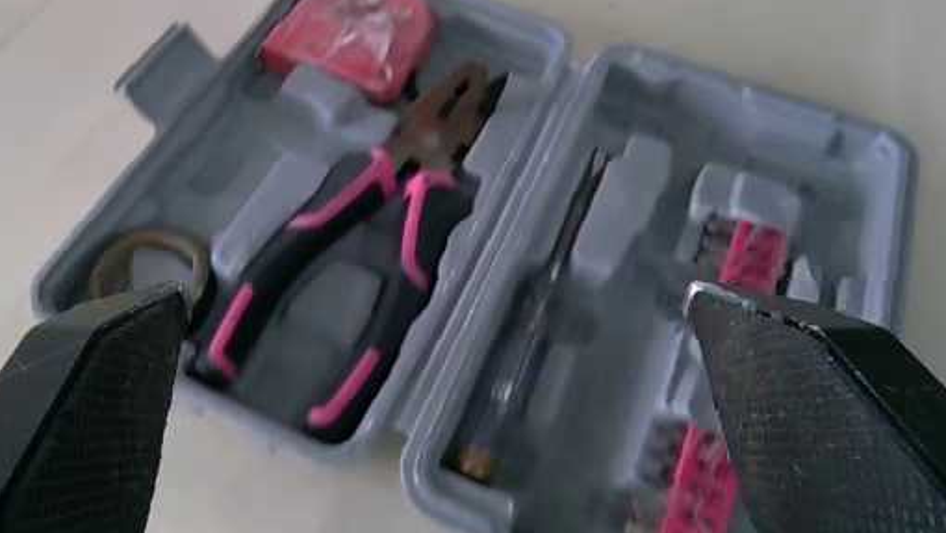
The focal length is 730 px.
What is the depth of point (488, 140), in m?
0.267
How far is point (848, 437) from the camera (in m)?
0.070
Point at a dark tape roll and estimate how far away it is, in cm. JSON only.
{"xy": [151, 264], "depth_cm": 24.6}
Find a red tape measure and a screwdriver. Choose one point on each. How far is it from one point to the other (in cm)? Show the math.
Red tape measure: at (349, 26), depth: about 29.1 cm
Screwdriver: at (548, 296), depth: about 23.8 cm
Gap across the image: about 12.3 cm
Depth gap = 29.1 - 23.8 = 5.3 cm
Distance = sqrt(gap across the image^2 + depth gap^2) = sqrt(12.3^2 + 5.3^2) = 13.4 cm
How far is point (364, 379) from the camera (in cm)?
21.4
